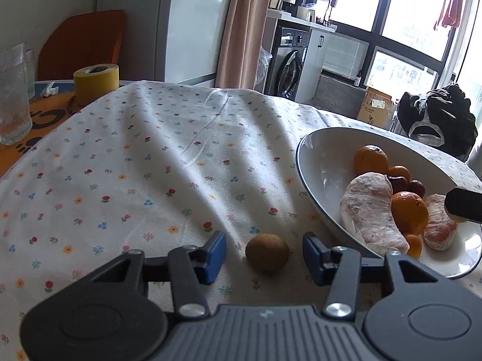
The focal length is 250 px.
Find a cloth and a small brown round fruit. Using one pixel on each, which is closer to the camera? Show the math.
Cloth: pixel (155, 167), depth ≈ 20.9 cm
Small brown round fruit: pixel (267, 251), depth ≈ 14.7 cm
Comparison: 14.7 < 20.9
Answer: small brown round fruit
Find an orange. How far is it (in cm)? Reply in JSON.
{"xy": [409, 209], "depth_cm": 18.0}
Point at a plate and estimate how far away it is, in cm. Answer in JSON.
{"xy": [325, 153], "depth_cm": 24.6}
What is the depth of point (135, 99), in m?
0.31
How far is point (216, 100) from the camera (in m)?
0.37
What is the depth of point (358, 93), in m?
2.40
